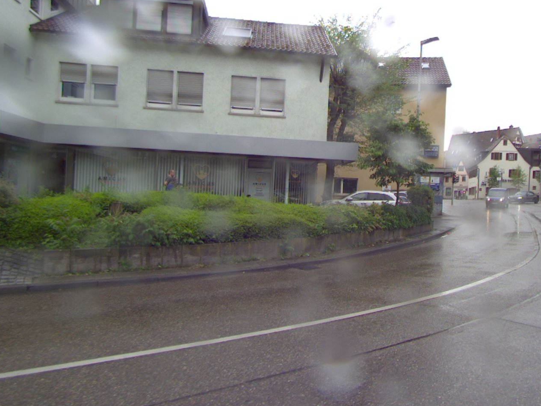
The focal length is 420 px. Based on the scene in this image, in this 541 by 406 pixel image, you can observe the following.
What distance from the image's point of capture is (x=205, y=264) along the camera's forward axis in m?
9.18

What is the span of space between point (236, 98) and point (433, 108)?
1686 centimetres

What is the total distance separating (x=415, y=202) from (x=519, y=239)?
160 inches

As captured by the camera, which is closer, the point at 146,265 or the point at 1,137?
the point at 146,265

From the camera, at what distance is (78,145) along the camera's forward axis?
17.1 m

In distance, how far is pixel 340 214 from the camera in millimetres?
11933

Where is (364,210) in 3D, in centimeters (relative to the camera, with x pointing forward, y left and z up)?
(1275, -288, -23)

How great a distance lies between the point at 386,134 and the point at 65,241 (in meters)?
10.6

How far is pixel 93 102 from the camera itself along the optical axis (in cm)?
1684

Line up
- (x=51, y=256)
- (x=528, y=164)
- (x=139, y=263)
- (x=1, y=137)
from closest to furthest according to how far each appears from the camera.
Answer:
(x=51, y=256), (x=139, y=263), (x=1, y=137), (x=528, y=164)

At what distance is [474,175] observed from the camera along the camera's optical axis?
74472 millimetres

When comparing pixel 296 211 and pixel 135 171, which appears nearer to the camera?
pixel 296 211

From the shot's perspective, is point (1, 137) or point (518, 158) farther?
point (518, 158)

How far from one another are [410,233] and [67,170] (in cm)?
1328

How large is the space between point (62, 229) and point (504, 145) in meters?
80.2

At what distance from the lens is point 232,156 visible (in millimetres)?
17466

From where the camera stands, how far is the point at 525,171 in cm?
7179

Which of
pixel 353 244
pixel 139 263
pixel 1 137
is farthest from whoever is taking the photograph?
pixel 1 137

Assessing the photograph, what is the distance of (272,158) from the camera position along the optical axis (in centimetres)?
1720

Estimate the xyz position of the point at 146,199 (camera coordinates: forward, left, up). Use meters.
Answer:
(10.47, 2.97, 0.08)

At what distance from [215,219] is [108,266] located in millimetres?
2325

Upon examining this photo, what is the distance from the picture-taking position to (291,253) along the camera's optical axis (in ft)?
34.2

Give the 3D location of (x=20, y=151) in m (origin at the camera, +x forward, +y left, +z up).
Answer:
(16.74, 9.37, 1.88)
